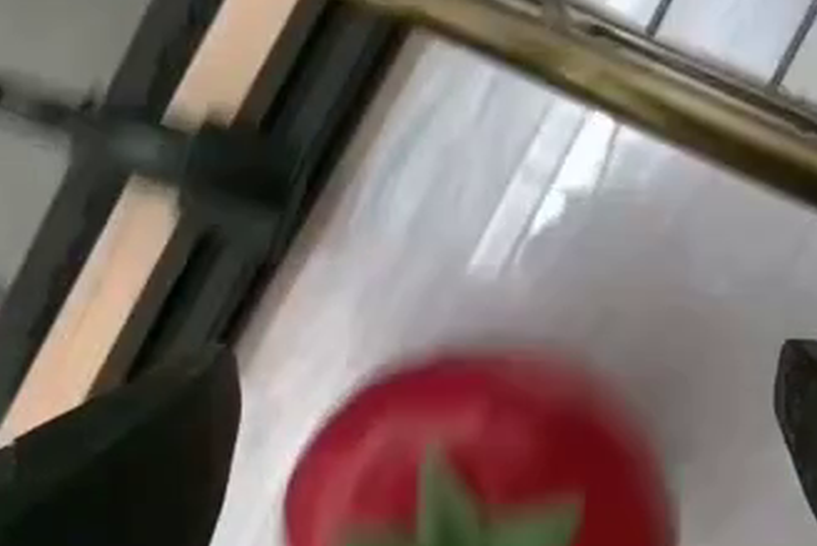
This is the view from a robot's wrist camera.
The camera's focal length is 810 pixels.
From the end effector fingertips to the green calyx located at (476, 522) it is 1.2 in.
